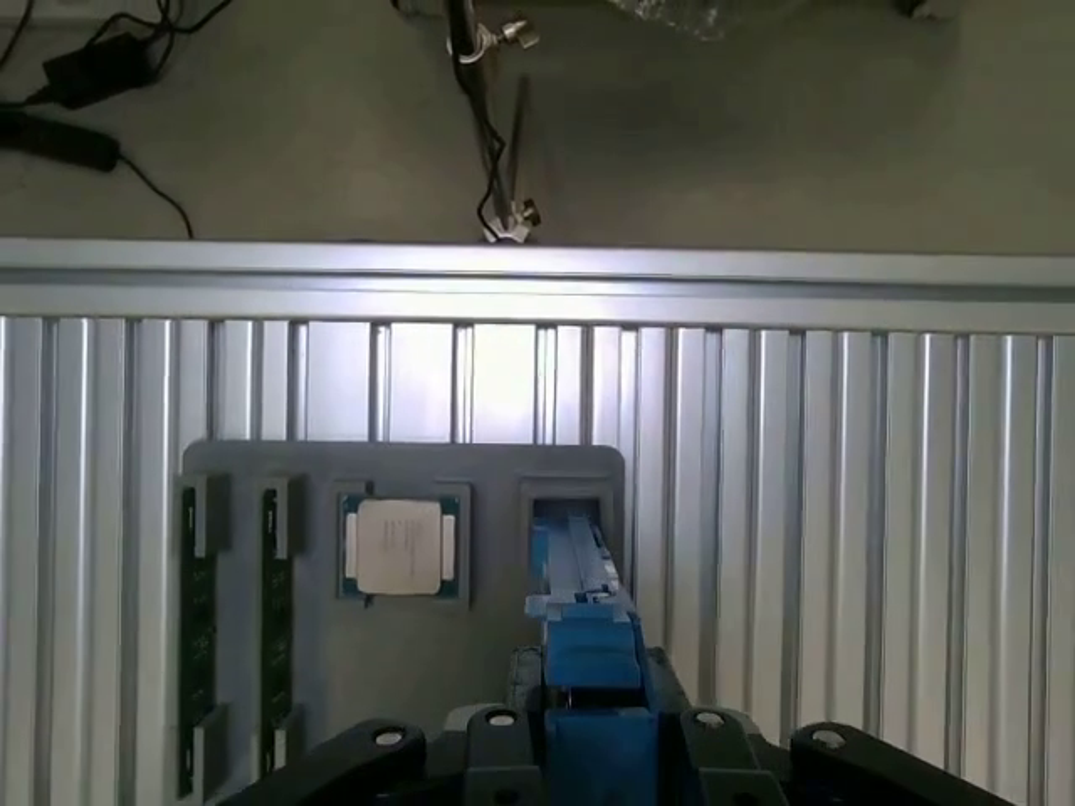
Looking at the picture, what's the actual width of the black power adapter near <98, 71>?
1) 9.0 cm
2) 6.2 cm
1
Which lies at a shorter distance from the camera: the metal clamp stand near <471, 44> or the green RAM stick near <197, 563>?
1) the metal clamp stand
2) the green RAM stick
2
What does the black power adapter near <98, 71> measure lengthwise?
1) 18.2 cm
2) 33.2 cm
1
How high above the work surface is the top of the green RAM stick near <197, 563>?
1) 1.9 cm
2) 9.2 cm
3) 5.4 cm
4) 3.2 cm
4
